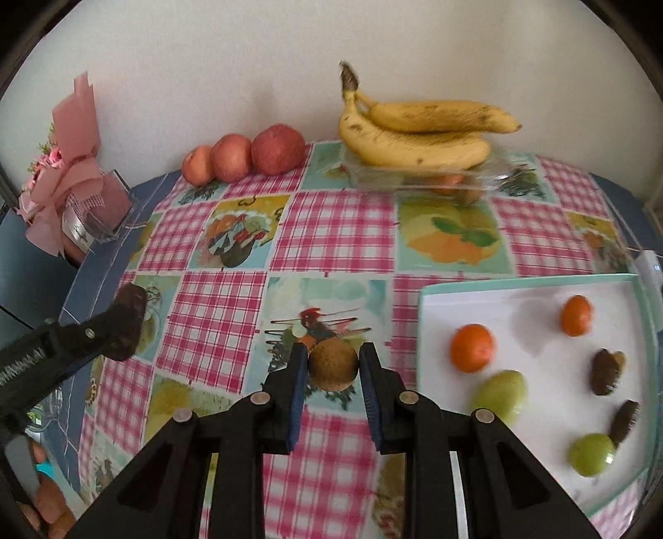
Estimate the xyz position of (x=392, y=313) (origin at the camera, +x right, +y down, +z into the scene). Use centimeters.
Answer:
(5.2, 2.4, 20.8)

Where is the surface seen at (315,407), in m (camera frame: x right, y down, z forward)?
(-0.012, 0.096, 0.185)

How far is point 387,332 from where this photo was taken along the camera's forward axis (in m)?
0.203

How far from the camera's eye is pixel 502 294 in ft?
0.586

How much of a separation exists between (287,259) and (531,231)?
0.268m

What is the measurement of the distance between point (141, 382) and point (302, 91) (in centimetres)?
44.6

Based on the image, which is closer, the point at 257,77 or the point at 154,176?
the point at 257,77

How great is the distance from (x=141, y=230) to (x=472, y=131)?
1.736ft

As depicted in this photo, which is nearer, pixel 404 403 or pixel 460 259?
pixel 404 403

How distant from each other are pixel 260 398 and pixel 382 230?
8.26 inches

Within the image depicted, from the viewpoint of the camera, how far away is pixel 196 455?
52mm

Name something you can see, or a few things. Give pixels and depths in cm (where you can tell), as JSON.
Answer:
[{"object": "clear plastic container", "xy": [493, 174]}, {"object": "avocado", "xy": [131, 299], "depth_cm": 12.7}]

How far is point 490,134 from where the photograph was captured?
0.932ft

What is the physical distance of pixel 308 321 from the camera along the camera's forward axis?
221 mm

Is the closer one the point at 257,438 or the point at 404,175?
the point at 257,438

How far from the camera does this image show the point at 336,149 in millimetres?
345

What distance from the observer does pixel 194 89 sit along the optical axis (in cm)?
29.2

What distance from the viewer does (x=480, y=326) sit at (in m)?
0.157
